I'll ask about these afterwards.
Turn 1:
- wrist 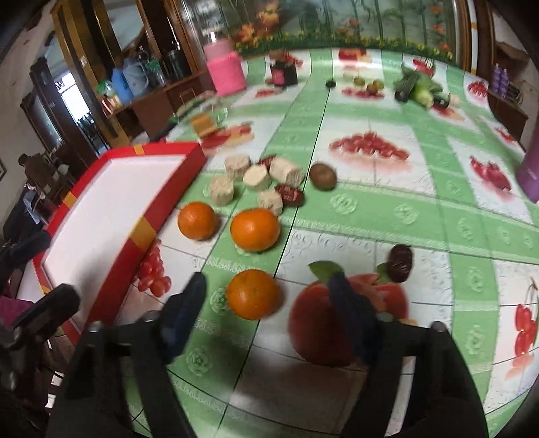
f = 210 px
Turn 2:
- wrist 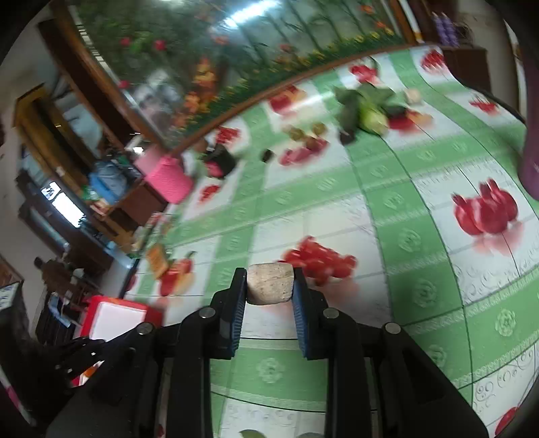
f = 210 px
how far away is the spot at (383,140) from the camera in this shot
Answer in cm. 24 centimeters
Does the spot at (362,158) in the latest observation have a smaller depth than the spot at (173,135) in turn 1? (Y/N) Y
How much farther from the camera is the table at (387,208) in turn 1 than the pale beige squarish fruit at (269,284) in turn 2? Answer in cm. 5 centimeters
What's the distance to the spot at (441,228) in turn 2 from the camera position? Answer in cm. 13 centimeters
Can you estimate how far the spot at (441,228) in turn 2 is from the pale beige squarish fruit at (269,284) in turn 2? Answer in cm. 15 centimeters
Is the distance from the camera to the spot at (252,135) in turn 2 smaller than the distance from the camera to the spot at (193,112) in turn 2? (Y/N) Y
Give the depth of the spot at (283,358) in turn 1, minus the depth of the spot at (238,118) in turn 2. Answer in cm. -36 centimeters
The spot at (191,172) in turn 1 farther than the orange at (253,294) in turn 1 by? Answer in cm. 12 centimeters
